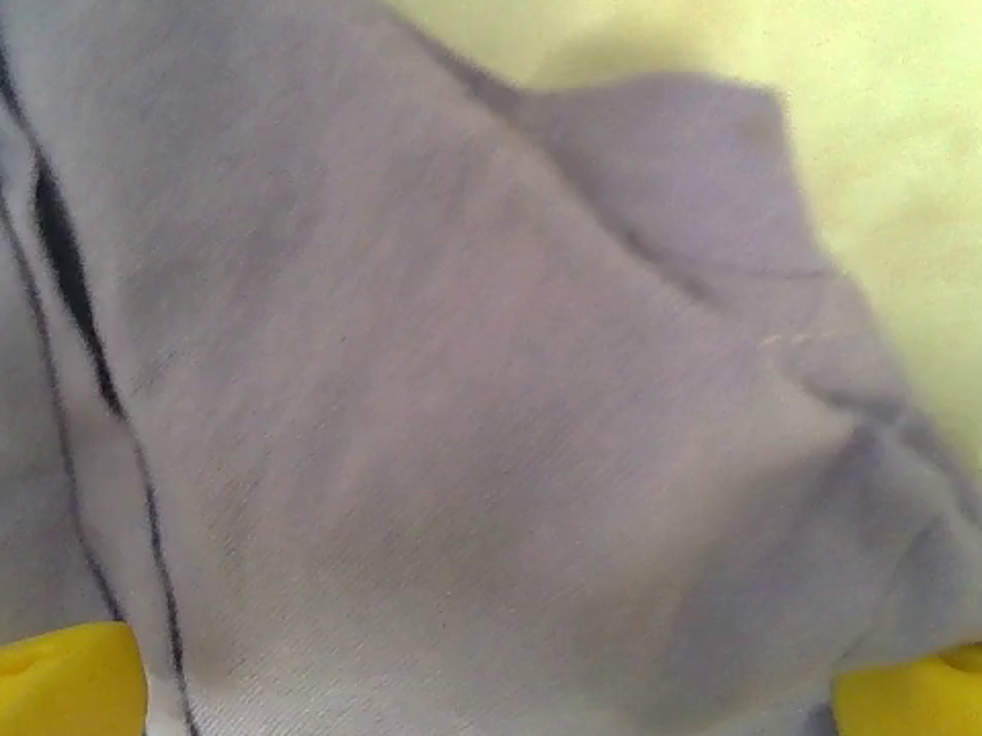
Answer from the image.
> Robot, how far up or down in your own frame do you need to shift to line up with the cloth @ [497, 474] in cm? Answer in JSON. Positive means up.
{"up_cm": 2.2}
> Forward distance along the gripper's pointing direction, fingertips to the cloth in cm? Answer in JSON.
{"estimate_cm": 0.7}
